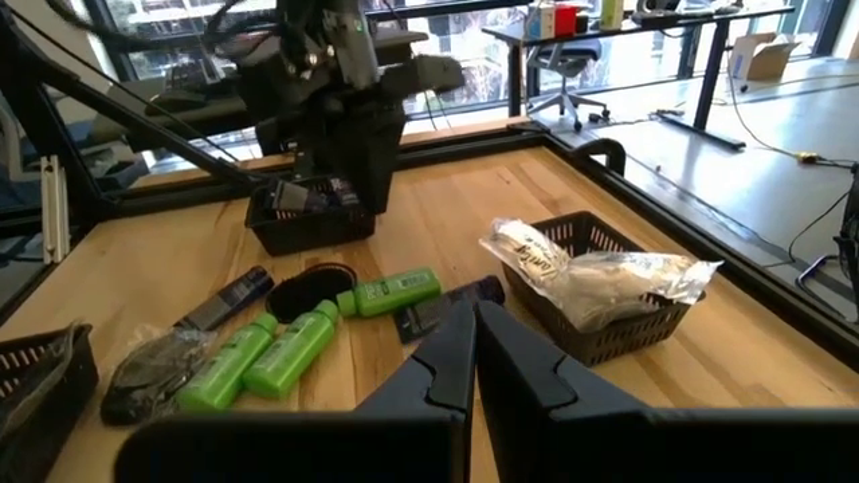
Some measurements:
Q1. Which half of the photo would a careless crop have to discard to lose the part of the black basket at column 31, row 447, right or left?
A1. left

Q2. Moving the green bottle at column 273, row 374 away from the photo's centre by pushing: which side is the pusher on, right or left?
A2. right

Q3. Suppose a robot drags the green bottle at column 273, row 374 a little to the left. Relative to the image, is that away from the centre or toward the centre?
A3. away from the centre

